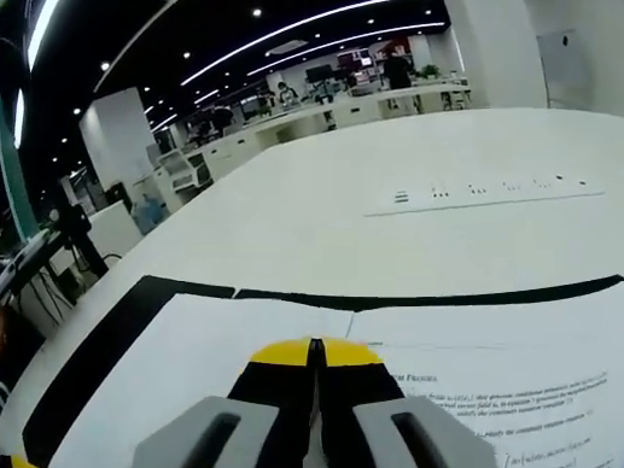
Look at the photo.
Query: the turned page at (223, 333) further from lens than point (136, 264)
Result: No.
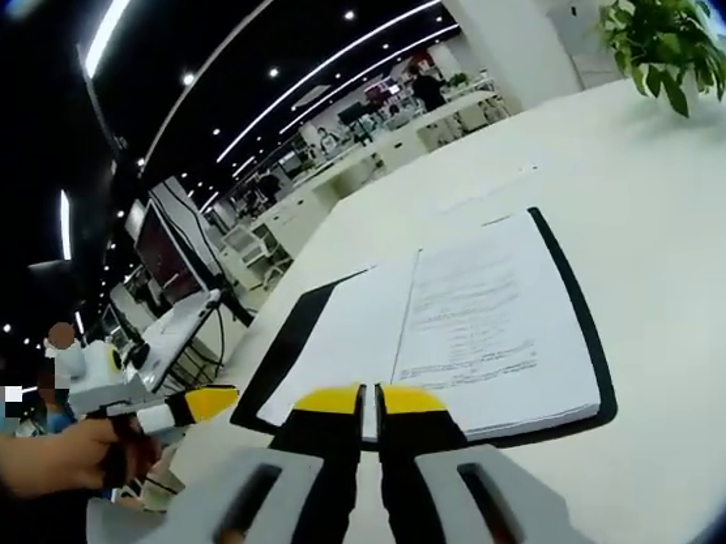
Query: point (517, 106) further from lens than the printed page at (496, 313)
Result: Yes.
